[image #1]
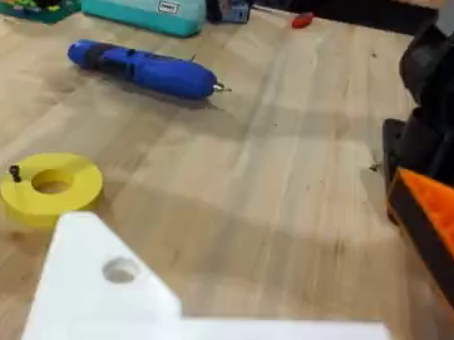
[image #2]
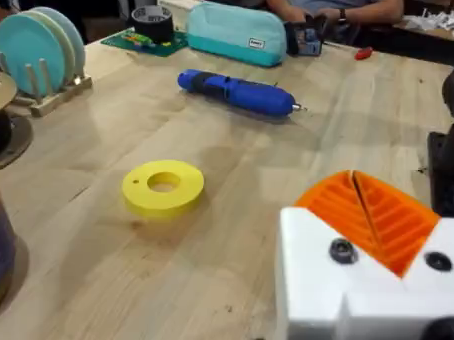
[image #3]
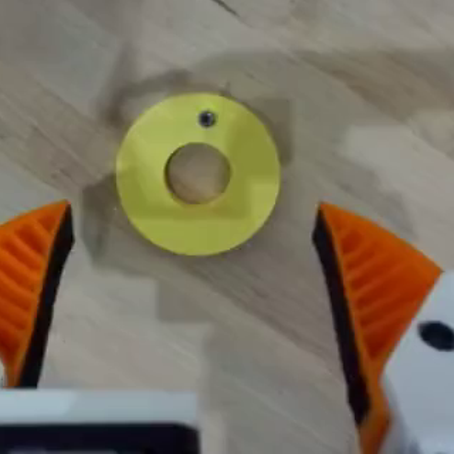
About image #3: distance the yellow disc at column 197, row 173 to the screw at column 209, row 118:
35mm
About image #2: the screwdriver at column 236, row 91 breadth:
45mm
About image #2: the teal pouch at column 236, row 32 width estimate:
105mm
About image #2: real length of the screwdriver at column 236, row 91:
214mm
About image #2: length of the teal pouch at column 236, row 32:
230mm
